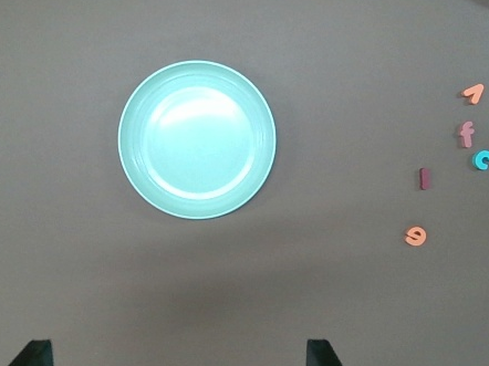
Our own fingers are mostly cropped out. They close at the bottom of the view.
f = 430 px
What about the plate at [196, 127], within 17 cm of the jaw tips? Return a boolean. False
